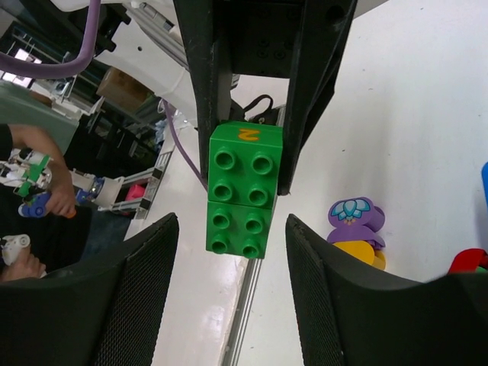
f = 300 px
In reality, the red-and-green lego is 31 millimeters wide.
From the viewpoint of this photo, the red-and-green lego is 128 millimeters away.
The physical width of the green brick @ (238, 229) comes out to 29 millimeters.
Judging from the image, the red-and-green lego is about 67 millimeters long.
